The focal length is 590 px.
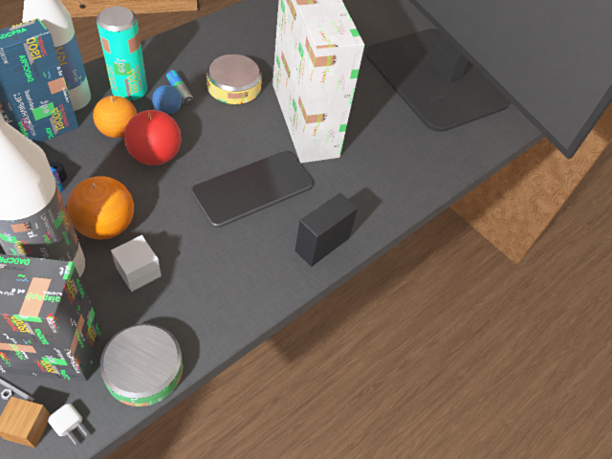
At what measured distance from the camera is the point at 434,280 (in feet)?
5.98

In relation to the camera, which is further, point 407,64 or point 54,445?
point 407,64

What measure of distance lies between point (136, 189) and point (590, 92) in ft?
1.98

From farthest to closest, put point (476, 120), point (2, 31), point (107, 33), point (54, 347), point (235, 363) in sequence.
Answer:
1. point (235, 363)
2. point (476, 120)
3. point (107, 33)
4. point (2, 31)
5. point (54, 347)

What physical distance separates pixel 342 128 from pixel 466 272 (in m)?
1.16

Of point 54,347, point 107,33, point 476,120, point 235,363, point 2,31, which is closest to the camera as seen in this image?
point 54,347

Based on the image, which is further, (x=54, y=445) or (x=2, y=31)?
(x=2, y=31)

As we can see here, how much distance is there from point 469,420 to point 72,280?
1299mm

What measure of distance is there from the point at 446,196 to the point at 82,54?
185.9cm

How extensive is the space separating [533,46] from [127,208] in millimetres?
574

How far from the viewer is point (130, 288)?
2.319 feet

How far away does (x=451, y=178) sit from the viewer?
875 millimetres

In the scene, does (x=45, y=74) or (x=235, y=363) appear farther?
(x=235, y=363)

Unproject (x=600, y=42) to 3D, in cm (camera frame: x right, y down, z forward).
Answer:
(35.1, -22.3, 70.1)

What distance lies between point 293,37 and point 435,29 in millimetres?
392

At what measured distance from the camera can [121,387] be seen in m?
0.61

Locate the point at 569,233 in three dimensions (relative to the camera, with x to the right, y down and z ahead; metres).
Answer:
(0.891, 0.015, 1.987)

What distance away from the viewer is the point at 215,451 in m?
1.47

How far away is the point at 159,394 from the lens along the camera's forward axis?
621mm

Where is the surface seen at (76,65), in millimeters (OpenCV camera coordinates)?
(-323, -230, 824)

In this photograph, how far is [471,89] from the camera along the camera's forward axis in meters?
0.98

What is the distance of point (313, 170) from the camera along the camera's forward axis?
0.85 m

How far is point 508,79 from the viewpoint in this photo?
0.85 meters
